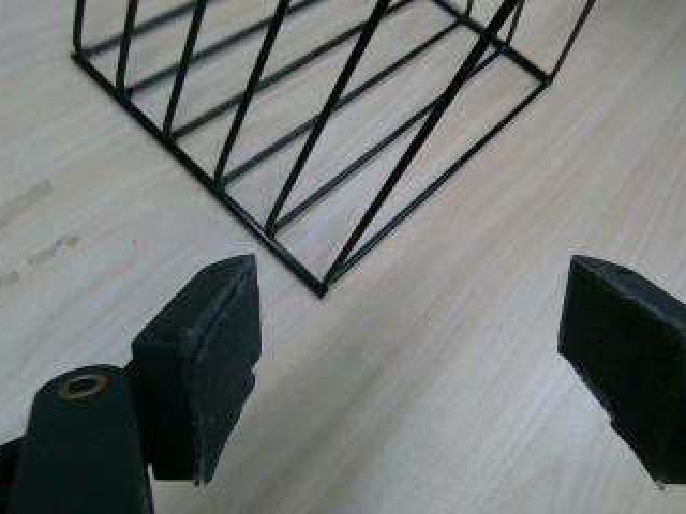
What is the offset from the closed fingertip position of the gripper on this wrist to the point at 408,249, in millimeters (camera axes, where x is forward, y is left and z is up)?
(92, -13, 11)

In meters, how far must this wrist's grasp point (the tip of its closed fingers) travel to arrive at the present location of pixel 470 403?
0.090

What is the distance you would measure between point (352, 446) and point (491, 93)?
0.656ft

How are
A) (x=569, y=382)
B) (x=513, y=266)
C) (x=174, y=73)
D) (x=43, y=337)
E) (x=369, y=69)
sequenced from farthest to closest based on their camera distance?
1. (x=369, y=69)
2. (x=174, y=73)
3. (x=513, y=266)
4. (x=569, y=382)
5. (x=43, y=337)

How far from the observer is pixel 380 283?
19.6 cm

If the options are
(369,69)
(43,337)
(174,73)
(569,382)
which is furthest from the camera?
(369,69)

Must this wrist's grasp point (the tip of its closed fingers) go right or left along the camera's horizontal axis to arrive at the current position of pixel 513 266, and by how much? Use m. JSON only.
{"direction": "right", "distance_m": 0.062}

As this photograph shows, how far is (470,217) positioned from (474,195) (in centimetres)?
1.3

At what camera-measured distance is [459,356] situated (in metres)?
0.188

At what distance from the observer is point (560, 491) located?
169 mm

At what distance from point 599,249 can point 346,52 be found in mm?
167

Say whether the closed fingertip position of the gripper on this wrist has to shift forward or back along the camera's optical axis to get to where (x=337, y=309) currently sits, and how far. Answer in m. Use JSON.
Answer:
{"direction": "forward", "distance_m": 0.076}

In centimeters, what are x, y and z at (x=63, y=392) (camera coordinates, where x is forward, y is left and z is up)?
(6.4, 3.7, -1.8)

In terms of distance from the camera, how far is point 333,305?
7.44 inches

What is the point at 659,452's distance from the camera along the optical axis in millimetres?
64

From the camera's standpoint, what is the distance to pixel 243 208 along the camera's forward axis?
0.646 feet

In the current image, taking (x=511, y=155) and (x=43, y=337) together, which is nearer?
(x=43, y=337)

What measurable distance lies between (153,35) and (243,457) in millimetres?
205

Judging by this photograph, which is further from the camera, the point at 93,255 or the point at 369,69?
the point at 369,69

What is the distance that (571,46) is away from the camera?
0.898ft

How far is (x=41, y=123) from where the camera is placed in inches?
8.13

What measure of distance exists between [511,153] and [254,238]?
14.0 cm

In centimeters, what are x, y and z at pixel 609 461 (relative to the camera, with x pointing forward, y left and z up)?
(17.6, -10.5, -8.1)

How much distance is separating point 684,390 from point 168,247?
0.574 feet

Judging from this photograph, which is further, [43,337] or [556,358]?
[556,358]

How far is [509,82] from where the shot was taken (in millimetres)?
261

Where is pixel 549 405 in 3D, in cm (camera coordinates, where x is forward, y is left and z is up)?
(18.3, -8.4, -6.0)
